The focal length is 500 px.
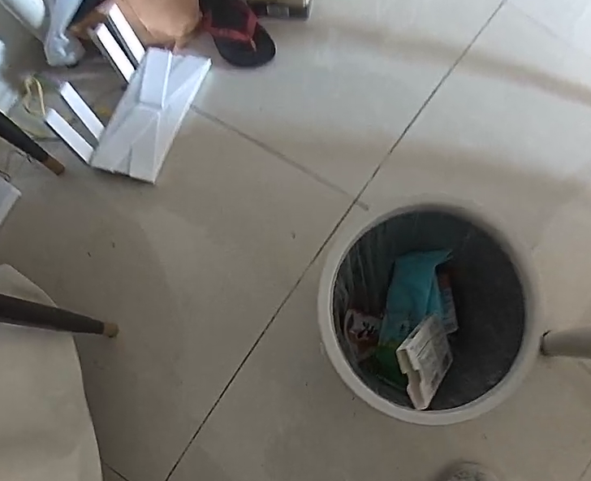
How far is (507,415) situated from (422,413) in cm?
32.7

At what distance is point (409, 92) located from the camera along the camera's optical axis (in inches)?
33.76

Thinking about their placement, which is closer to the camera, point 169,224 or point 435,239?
point 435,239

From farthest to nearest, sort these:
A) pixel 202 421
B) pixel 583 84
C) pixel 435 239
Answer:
1. pixel 583 84
2. pixel 202 421
3. pixel 435 239

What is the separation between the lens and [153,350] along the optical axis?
0.761 meters

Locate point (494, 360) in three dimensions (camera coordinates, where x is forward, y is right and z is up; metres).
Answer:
(0.531, 0.229, -0.129)

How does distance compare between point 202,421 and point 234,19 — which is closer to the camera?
point 202,421

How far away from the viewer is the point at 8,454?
467 millimetres

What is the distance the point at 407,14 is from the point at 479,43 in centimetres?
14.7

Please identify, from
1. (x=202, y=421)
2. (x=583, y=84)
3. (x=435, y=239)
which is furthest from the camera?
(x=583, y=84)

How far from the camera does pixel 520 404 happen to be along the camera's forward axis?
0.711 m

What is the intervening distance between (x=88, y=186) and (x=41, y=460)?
0.490 metres

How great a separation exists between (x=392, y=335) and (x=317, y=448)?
22.2 centimetres

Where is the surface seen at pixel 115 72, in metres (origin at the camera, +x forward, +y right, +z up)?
(0.899, -0.342, 0.341)

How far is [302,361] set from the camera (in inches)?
29.32

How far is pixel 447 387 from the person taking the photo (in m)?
0.549

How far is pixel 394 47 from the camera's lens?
2.903 feet

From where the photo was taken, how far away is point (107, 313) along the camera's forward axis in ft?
2.564

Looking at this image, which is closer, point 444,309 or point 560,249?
point 444,309

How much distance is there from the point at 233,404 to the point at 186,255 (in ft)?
0.815

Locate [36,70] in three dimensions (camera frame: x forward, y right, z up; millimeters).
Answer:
(887, -516, 375)

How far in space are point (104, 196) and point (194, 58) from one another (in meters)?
0.300

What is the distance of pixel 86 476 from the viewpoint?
57.2cm
